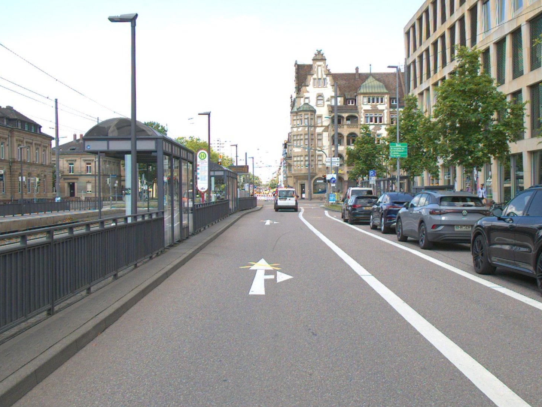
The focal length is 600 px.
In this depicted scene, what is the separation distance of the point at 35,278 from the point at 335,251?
1031 cm

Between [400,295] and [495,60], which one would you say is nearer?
[400,295]

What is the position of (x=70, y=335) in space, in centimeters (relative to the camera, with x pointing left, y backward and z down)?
(200, -613, 126)

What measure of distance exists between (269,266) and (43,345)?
721cm

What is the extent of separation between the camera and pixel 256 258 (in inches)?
552

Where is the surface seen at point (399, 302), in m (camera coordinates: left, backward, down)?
(-1.82, -8.53, 1.33)

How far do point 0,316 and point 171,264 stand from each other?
6382 millimetres

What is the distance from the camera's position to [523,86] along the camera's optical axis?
36.1 m

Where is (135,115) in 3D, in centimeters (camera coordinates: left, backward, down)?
(264, -1184, -164)

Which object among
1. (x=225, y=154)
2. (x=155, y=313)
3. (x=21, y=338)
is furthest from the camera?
(x=225, y=154)

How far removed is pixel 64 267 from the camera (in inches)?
287

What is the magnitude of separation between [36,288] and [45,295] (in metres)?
0.38

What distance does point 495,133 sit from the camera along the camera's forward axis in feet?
87.8

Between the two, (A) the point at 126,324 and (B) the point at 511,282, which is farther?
(B) the point at 511,282

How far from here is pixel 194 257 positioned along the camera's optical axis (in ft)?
46.9

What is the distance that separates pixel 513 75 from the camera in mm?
37912

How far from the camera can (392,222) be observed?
2305cm

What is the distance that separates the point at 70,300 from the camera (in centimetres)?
736

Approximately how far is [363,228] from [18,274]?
2153 centimetres

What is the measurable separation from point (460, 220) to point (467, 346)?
1055 centimetres

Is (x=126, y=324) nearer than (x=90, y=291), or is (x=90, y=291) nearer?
(x=126, y=324)

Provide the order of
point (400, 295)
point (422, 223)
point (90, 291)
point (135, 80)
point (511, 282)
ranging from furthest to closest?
point (422, 223) → point (135, 80) → point (511, 282) → point (400, 295) → point (90, 291)

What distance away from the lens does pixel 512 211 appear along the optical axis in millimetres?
10930
